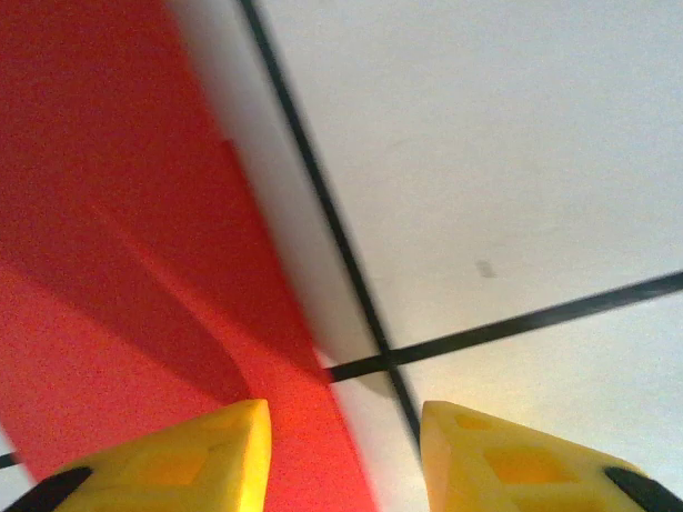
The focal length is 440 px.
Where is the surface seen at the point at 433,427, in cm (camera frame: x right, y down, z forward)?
(1.7, 3.2, 8.3)

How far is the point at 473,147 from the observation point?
0.264ft

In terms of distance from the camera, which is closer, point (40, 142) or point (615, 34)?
point (615, 34)

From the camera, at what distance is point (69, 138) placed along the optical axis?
9.2 cm

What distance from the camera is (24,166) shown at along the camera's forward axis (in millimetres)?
96

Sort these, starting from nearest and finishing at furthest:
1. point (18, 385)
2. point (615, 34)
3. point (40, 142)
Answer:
1. point (615, 34)
2. point (40, 142)
3. point (18, 385)

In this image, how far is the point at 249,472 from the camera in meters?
0.074

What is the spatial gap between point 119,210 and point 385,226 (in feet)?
0.191

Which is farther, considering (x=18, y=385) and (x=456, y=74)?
(x=18, y=385)

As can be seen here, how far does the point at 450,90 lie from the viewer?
7.8 cm

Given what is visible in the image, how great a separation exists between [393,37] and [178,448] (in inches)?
3.10

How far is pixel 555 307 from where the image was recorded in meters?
0.086

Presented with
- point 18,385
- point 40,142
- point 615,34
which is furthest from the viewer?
point 18,385

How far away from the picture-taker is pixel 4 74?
91 millimetres

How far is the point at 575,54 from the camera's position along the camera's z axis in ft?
0.242

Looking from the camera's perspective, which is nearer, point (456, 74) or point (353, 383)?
point (456, 74)

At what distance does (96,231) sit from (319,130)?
0.184ft

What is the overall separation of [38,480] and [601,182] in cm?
16.1

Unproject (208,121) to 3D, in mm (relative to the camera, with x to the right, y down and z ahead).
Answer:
(-26, -27, 87)

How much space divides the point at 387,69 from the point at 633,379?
0.255 ft

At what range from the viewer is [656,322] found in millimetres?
84

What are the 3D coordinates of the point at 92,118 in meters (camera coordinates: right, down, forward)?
(-0.052, -0.029, 0.090)

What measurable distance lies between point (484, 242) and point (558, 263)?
0.014 m
